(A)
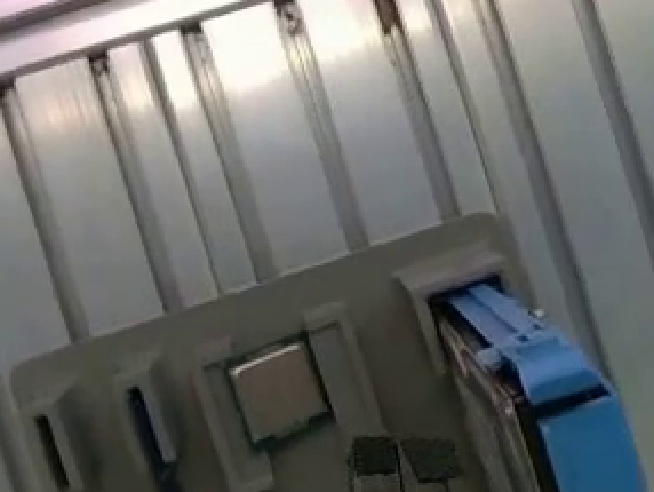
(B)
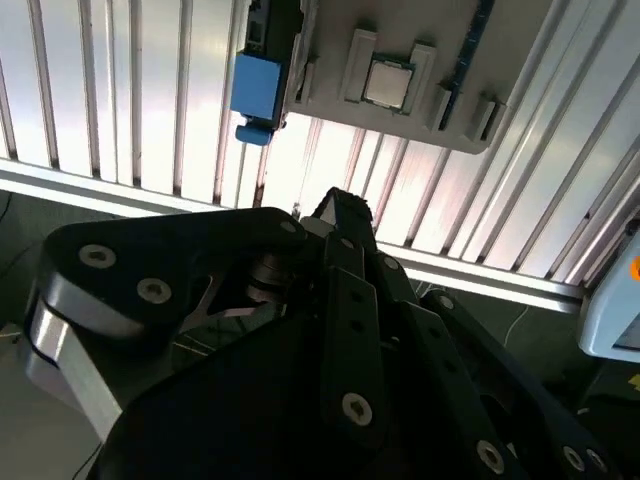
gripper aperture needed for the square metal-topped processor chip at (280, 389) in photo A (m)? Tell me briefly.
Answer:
Around 0.031 meters across.
